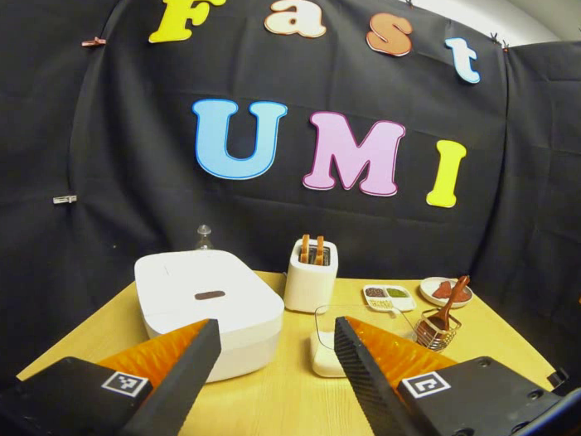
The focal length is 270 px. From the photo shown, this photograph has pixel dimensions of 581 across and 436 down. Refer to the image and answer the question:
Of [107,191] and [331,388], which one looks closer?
[331,388]

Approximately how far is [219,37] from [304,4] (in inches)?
14.86

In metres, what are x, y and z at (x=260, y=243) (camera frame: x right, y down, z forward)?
(-0.106, 0.103, 0.938)

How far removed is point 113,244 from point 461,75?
164.0 cm

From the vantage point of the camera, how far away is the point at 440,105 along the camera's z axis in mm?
826

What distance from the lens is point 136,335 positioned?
1.518ft

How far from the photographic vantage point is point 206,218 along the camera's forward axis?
2.989 feet

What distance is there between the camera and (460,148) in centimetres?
84.1

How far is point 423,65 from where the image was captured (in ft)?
2.573

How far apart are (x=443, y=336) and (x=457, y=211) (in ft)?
2.129

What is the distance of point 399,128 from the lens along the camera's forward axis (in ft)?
2.775

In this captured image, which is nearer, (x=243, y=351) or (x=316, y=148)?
(x=243, y=351)

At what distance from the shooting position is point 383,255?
947 mm

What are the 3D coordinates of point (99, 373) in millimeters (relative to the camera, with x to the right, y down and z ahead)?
(-67, 66, 60)

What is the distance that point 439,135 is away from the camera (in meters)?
0.848

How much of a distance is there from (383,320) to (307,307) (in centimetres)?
20.7
